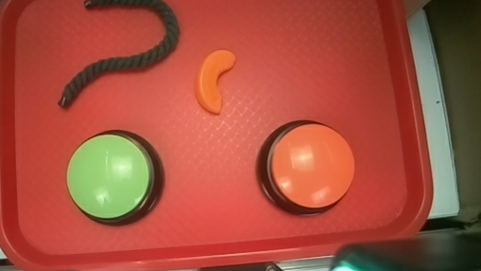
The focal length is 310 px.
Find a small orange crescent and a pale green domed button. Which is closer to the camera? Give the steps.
Small orange crescent: at (212, 81), depth ≈ 28.0 cm
Pale green domed button: at (111, 176), depth ≈ 24.6 cm
Comparison: 24.6 < 28.0
Closer: pale green domed button
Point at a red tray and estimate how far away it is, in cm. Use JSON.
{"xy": [309, 25], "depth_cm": 30.0}
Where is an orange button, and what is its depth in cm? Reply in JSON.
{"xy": [311, 164], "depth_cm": 25.3}
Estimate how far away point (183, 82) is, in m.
0.29
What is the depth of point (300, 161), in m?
0.25
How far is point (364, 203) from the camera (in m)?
0.29
